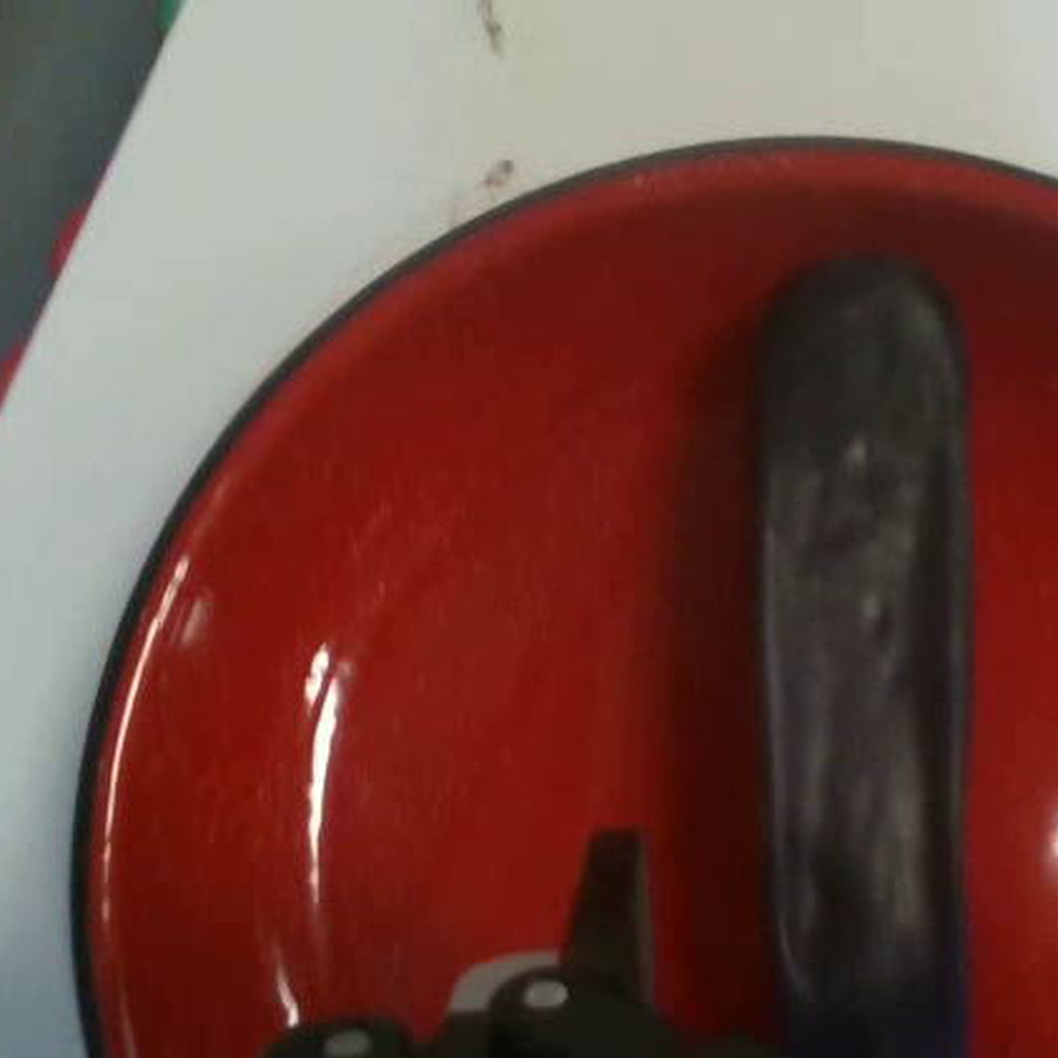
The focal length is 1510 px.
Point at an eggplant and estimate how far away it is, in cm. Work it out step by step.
Position in the image: (863, 680)
Edges: (762, 687), (967, 682)
Apparent span = √((967 − 762)² + (687 − 682)²) = 205 px
Real span ≈ 3.5 cm
Distance from the camera = focal length × real span / apparent span = 1510 × 3.5 / 205 = 25.8 cm
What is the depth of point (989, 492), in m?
0.291
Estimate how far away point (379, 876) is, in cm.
27.6
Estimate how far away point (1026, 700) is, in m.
0.284
